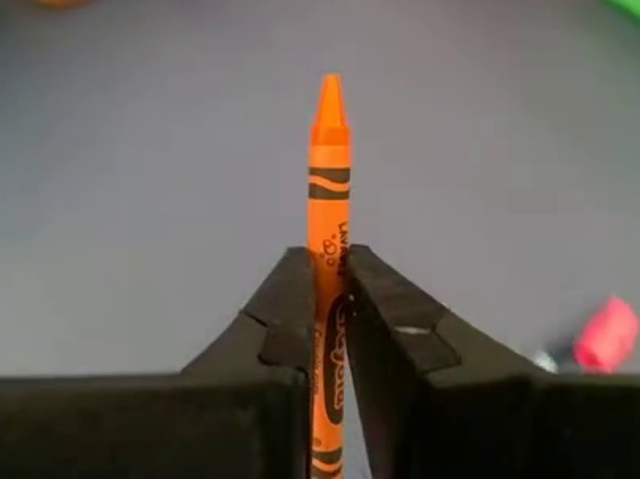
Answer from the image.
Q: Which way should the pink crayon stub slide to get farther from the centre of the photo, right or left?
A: Right.
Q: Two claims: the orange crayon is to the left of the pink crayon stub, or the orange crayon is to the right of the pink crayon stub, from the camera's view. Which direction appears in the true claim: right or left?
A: Left.
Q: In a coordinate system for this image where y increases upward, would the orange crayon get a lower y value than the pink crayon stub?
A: No.
